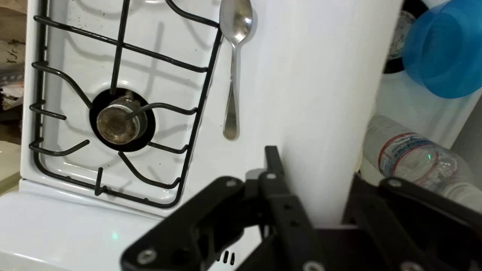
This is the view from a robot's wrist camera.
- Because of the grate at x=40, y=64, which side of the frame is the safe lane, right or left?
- Right
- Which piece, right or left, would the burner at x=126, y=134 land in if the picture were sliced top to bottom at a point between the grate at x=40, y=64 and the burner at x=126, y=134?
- Right
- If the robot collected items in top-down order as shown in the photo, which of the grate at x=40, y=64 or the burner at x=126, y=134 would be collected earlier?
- The grate
